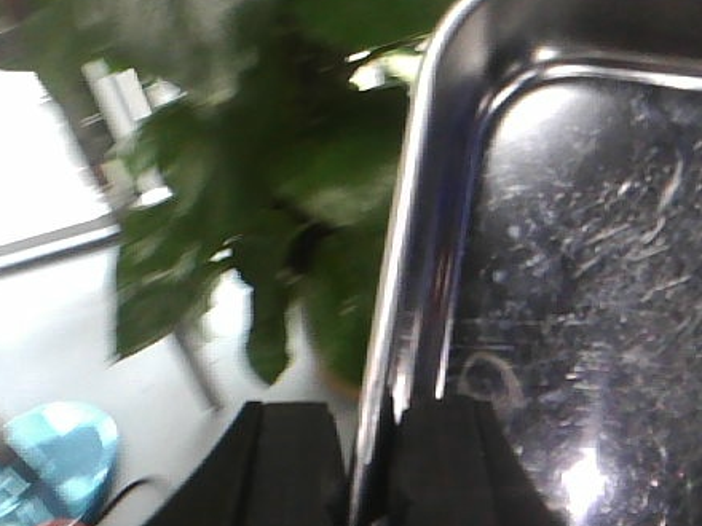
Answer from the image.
depth from camera for point 581,343
I need it in centimeters. Spell it out.
Seventeen centimetres
camera to point 600,184 longer than camera to point 394,341? Write 1 for yes and 0 for no.
1
Work out how far point 544,109 is from the camera's viewpoint. I need it in centimeters. Spell it out.
Eighteen centimetres
At what distance from the camera does point 629,434 appear? I need it in centimeters. Spell it out.
Sixteen centimetres
I'd like the distance from the camera to point 573,274. I need it in centimeters. Spell it out.
Seventeen centimetres
